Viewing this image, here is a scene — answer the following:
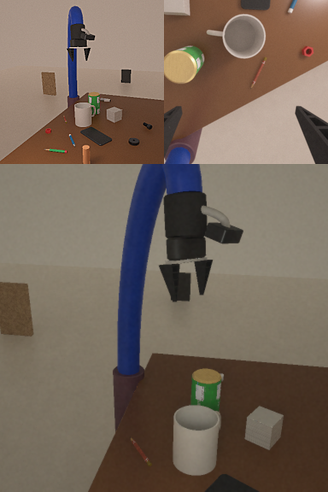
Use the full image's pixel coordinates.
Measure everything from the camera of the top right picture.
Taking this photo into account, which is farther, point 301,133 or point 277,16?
point 301,133

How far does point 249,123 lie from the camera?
1.257m

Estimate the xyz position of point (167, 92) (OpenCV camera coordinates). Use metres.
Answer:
(-0.216, 0.030, 0.438)

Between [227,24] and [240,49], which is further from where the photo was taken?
[240,49]

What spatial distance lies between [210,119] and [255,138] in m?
0.904

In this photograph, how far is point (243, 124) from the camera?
125.1 centimetres

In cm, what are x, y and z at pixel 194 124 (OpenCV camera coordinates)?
(-15.3, 12.5, 47.6)

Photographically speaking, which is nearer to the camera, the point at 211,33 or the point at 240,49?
the point at 211,33

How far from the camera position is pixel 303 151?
139.9 cm

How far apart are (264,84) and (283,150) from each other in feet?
3.580

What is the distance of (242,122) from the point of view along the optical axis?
124.6cm

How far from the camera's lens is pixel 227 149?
129.9 centimetres

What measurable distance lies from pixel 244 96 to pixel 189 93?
0.510 feet

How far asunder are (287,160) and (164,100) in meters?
1.279

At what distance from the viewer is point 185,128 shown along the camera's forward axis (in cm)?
47.6

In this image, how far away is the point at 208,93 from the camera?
17.86 inches

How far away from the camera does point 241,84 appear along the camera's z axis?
18.02 inches
